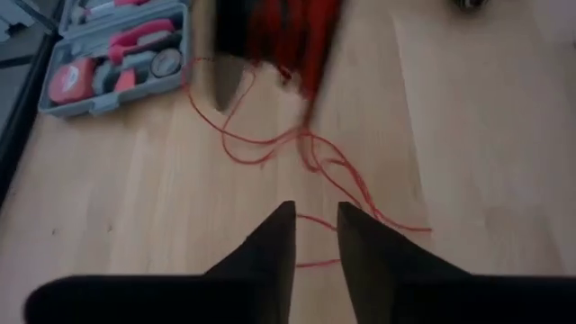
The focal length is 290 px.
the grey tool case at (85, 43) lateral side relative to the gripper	Left.
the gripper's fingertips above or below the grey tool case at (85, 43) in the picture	Below.
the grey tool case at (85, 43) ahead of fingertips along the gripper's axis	33.1 centimeters.
